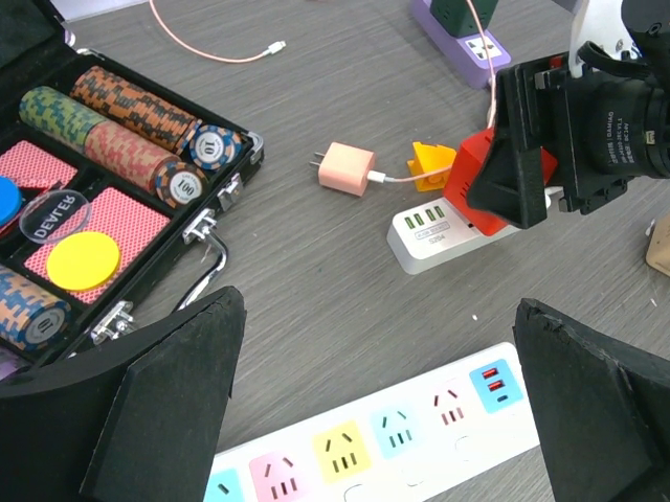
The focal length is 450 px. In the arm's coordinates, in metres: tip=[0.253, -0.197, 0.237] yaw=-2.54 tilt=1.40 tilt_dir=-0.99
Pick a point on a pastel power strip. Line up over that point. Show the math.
Pastel power strip: at (391, 449)
Spot straight below the gripper: (343, 417)
Error right in the image ≈ 0.033 m
Error up in the image ≈ -0.020 m
Image right, in the arm's axes = (cos(yaw), sin(yaw)) = (cos(-2.54), sin(-2.54)) = (-0.824, -0.566)
Image up, in the arm's axes = (-sin(yaw), cos(yaw)) = (0.566, -0.824)
Move = error right * image right + error up * image up = 0.033 * (-0.824, -0.566) + (-0.020) * (0.566, -0.824) = (-0.039, -0.002) m
Goal = tip + move = (0.253, -0.197) + (-0.039, -0.002) = (0.214, -0.199) m
Length of the move = sqrt((-0.039)^2 + (-0.002)^2) = 0.039 m
Lined up already (within 0.02 m)? 0.039 >= 0.02, so no
